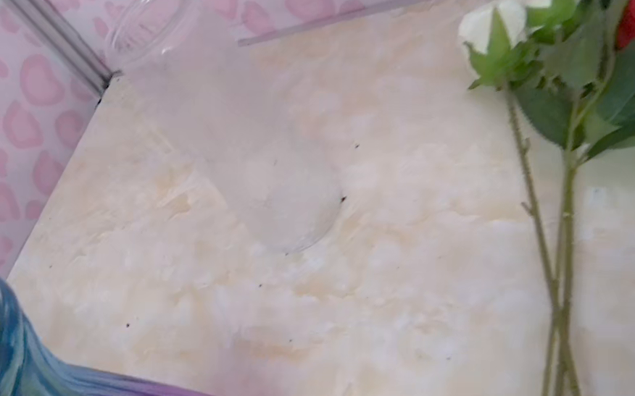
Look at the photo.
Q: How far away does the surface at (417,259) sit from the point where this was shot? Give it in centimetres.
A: Estimated at 36 cm.
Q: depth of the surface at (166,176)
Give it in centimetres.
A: I'd say 55 cm.
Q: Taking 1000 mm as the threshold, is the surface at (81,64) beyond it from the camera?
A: no
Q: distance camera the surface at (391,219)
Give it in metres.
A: 0.39 m.
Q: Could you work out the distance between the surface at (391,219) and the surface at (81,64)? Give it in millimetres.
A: 617 mm or so.
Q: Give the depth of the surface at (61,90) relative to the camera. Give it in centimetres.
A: I'd say 77 cm.
